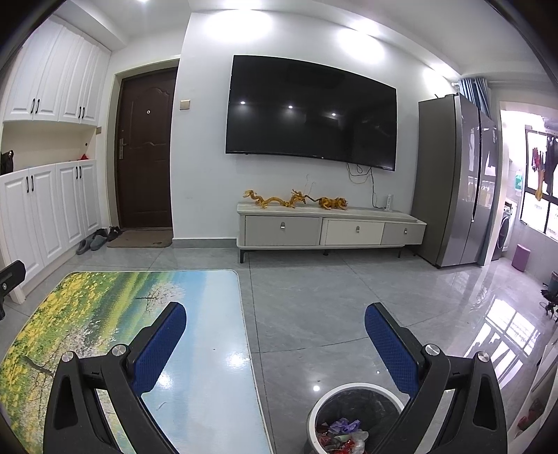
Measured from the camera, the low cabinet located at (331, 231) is 1.7 m away.
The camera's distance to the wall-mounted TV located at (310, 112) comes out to 1.5 m.
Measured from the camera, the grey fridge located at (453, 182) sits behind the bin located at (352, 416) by 1.0 m.
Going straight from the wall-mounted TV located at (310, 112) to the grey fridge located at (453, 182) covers 1.4 m.
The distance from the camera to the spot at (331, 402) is 0.4 m.
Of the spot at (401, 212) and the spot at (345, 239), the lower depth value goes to the spot at (345, 239).
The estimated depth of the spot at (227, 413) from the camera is 0.2 m.
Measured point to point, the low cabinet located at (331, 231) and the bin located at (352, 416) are 1.4 m apart.
